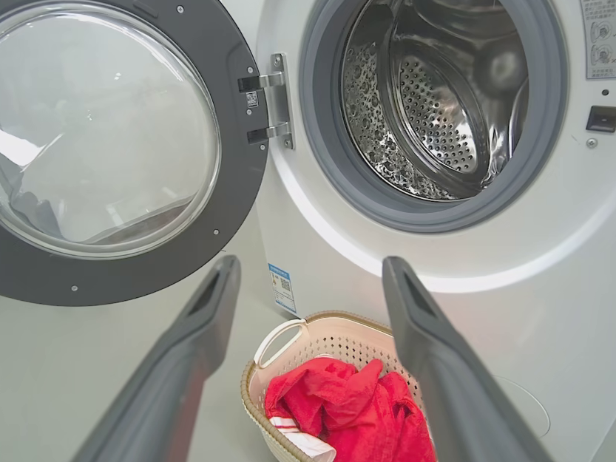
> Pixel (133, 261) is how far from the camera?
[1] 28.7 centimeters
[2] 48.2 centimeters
[2] 48.2 centimeters
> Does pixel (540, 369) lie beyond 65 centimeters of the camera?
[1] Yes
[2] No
[2] No
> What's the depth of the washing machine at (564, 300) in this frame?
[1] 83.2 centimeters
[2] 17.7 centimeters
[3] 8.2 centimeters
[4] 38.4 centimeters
[4] 38.4 centimeters
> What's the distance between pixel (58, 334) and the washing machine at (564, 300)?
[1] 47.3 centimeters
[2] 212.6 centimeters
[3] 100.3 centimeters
[3] 100.3 centimeters
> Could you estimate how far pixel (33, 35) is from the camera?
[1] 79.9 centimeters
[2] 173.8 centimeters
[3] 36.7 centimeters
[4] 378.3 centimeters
[3] 36.7 centimeters
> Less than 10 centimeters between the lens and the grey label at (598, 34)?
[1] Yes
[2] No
[2] No
